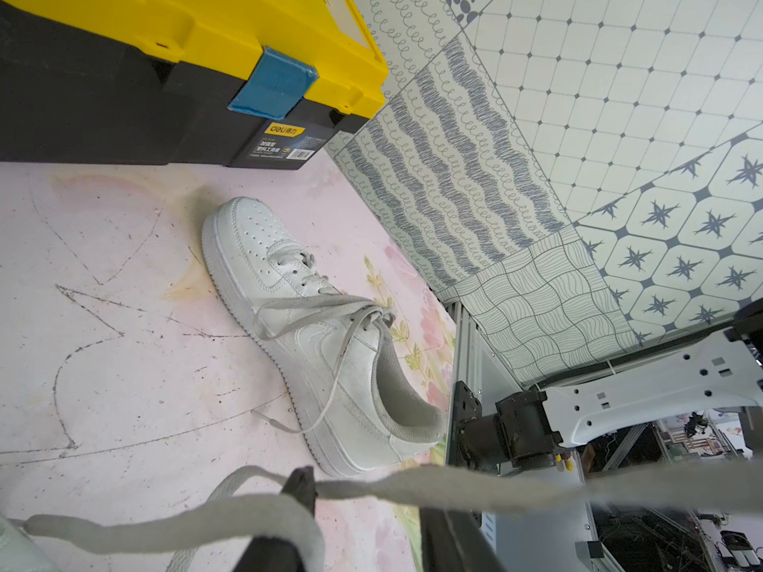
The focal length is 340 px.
<question>With depth held fixed, what translation aligns the gripper with the toolbox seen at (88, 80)?
A. right 168 millimetres; up 102 millimetres B. left 168 millimetres; up 102 millimetres C. right 168 millimetres; down 102 millimetres D. left 168 millimetres; down 102 millimetres</question>
<answer>B</answer>
<question>How much does the wrist need to advance for the fingertips to be even with the shoe seen at (368, 422)?
A. 319 millimetres B. 146 millimetres C. 696 millimetres D. 67 millimetres</question>
<answer>B</answer>
<question>Compute the distance along the gripper's forward axis from the finger tips to the toolbox.
A. 335 millimetres B. 175 millimetres C. 91 millimetres</question>
<answer>B</answer>
<question>What's the left-right separation from the fingertips to the shoe seen at (368, 422) (mm)?</question>
<answer>right 1 millimetre</answer>
